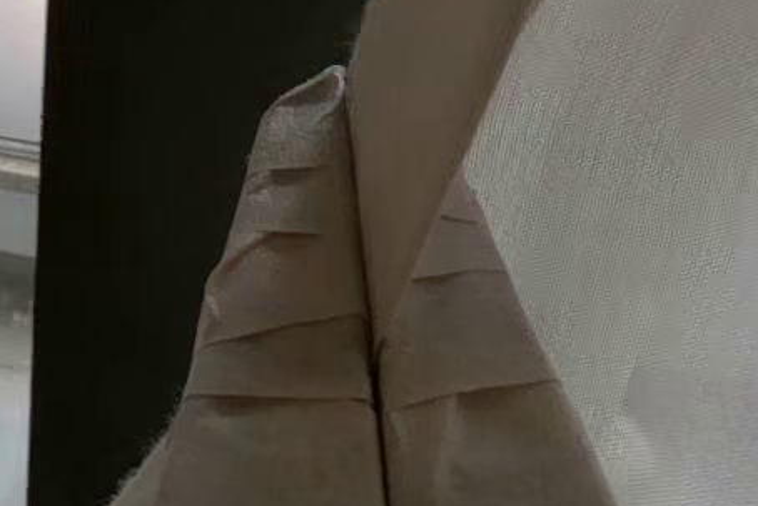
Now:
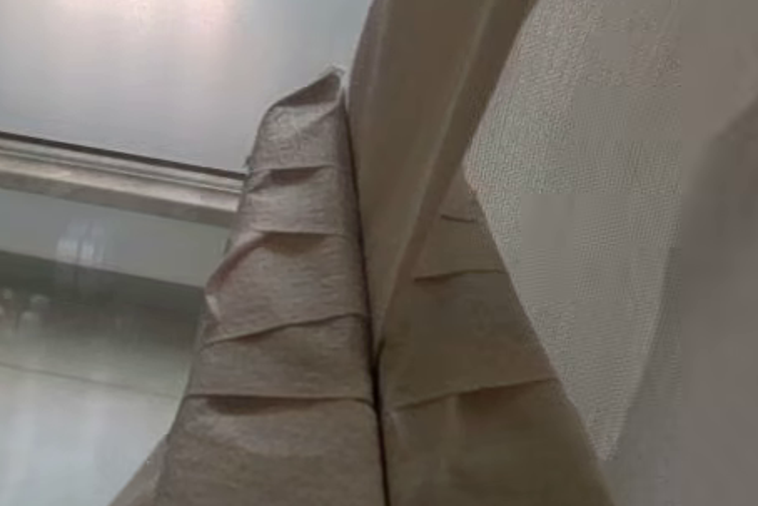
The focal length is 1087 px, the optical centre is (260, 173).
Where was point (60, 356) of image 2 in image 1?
out of view
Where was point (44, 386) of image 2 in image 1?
out of view
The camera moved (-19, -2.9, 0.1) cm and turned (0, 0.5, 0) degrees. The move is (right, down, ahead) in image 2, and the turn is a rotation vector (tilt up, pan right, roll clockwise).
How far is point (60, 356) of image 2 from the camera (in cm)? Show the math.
In image 1: out of view, so can't triangulate
Depth by eye ≈ 196.8 cm
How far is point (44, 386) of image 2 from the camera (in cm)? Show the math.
In image 1: out of view, so can't triangulate
Depth by eye ≈ 189.9 cm
